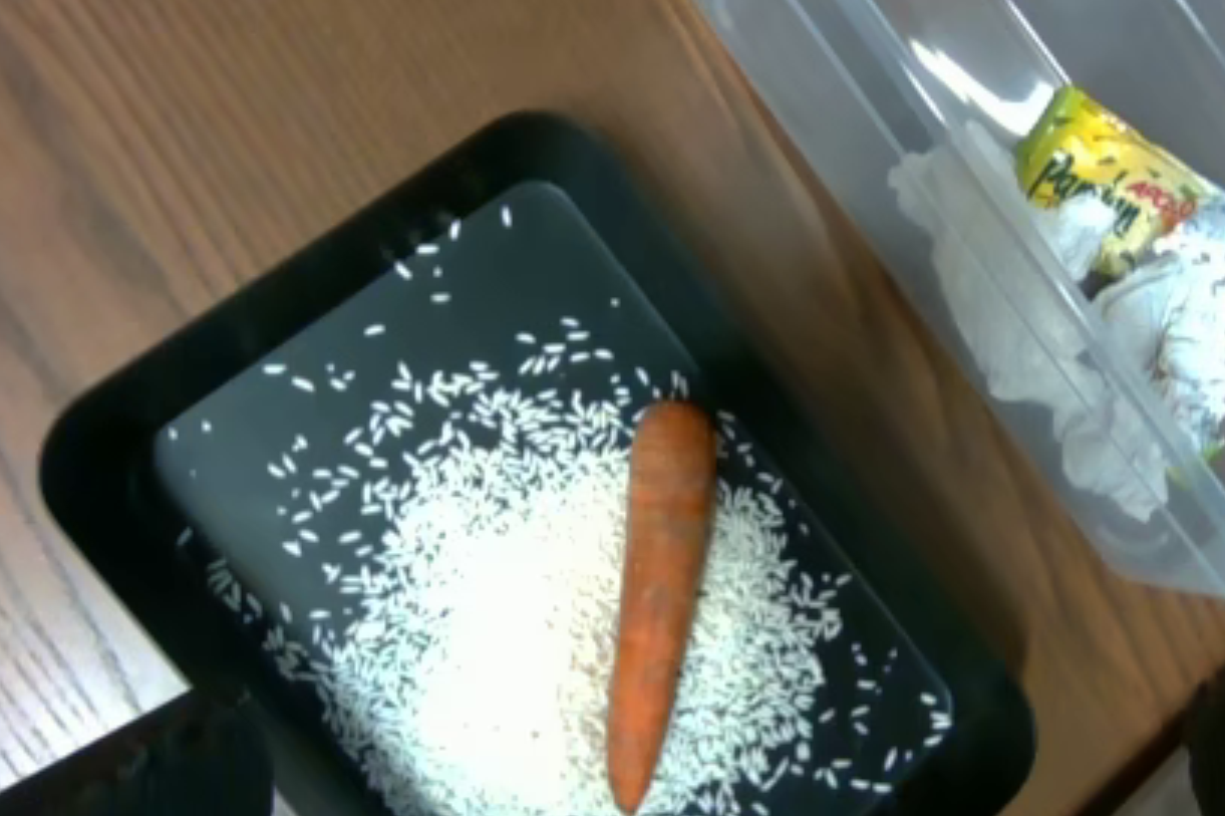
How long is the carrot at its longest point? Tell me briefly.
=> around 12.6 centimetres
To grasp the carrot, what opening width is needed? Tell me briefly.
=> The carrot: about 2.3 centimetres.
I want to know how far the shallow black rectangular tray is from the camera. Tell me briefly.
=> Its depth is about 28.9 centimetres.
